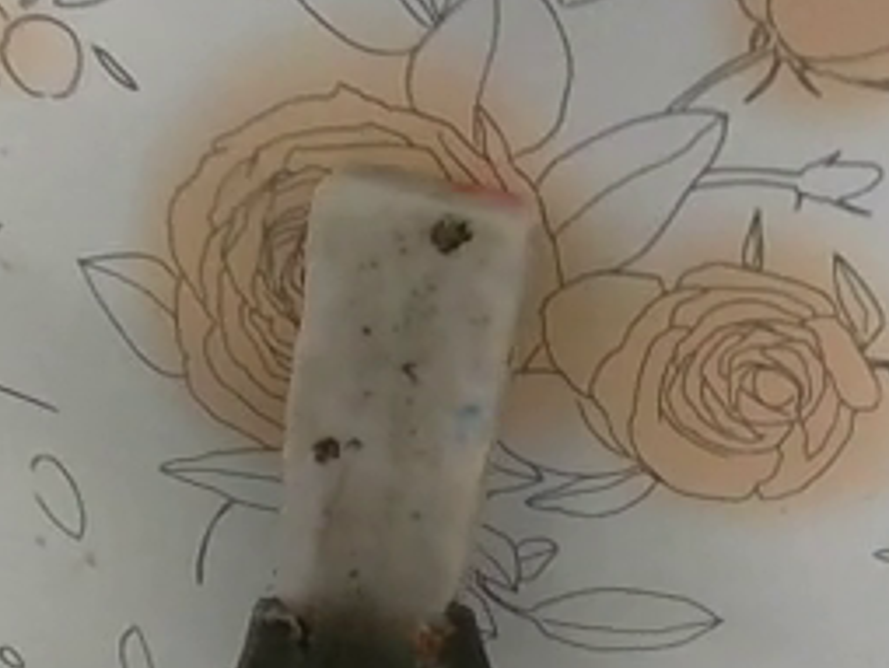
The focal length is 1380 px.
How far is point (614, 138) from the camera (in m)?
0.132
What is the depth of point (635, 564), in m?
0.153
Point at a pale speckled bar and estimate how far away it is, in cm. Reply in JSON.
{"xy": [414, 267], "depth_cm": 12.9}
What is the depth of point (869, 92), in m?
0.127
